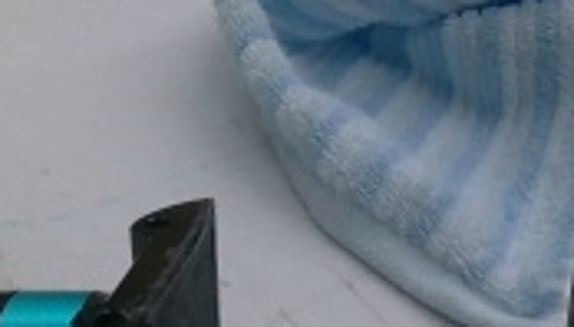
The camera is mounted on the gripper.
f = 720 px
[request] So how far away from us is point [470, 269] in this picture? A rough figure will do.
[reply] 19 cm
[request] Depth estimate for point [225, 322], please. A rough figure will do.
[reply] 17 cm
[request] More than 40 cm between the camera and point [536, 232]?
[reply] No
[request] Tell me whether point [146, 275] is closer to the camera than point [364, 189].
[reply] Yes
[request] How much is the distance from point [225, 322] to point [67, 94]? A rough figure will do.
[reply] 10 cm
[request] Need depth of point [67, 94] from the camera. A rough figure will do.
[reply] 23 cm
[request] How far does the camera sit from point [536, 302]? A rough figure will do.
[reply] 18 cm
